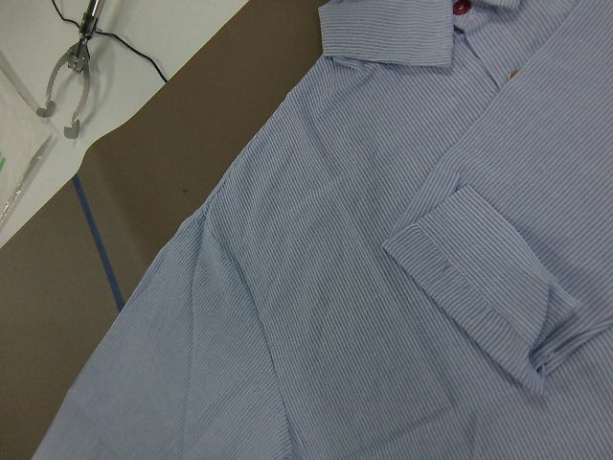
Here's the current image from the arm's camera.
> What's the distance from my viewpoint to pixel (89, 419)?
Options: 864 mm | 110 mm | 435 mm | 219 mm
435 mm
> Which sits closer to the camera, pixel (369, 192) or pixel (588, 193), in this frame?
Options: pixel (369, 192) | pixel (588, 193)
pixel (588, 193)
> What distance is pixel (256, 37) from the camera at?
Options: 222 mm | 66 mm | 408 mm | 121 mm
408 mm
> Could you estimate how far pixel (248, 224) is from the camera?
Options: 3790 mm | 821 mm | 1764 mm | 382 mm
382 mm
